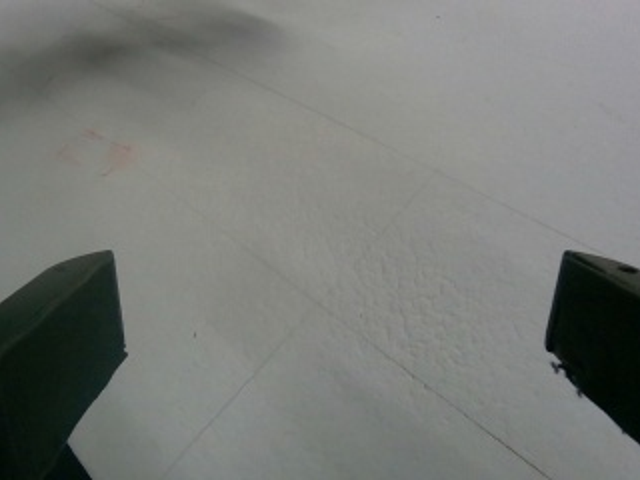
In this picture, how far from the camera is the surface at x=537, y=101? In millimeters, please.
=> Roughly 245 mm from the viewpoint.
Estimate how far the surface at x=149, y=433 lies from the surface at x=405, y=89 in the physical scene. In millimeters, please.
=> Somewhere around 223 mm.
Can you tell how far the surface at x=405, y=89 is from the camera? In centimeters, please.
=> The surface at x=405, y=89 sits about 26.0 cm away.
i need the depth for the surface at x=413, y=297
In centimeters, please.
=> Depth: 19.0 cm.
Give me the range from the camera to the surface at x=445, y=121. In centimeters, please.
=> It's 24.3 cm away.
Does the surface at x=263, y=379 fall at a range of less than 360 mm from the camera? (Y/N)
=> Y.
